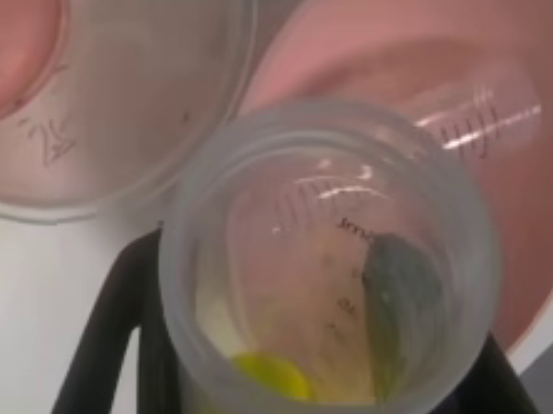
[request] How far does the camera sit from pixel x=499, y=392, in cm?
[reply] 9 centimetres.
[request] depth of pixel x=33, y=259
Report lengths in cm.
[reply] 26 centimetres.
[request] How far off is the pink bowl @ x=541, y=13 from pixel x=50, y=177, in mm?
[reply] 163 millimetres.
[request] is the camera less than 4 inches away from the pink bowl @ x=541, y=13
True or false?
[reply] False.
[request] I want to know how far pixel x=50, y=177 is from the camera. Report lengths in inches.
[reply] 10 inches.
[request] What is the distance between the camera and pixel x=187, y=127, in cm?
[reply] 28 centimetres.
